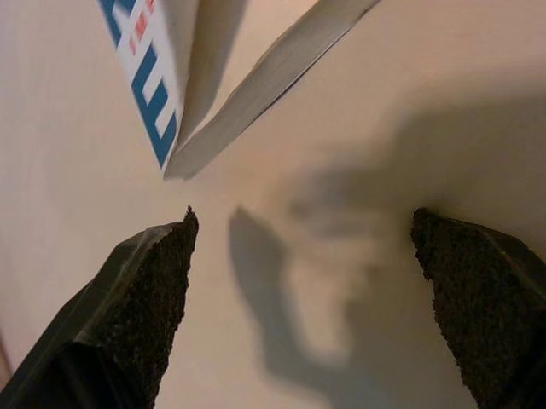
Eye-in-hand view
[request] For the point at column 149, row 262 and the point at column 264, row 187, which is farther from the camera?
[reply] The point at column 264, row 187
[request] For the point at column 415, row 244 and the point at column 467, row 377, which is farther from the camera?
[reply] The point at column 415, row 244
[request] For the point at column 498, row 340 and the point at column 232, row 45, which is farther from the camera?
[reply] The point at column 232, row 45
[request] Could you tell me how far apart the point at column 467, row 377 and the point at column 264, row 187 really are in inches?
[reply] Roughly 3.1 inches
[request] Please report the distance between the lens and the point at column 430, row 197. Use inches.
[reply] Roughly 3.6 inches
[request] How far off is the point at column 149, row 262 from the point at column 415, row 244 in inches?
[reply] Roughly 2.7 inches
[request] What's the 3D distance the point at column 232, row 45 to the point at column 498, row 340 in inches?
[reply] Roughly 3.5 inches
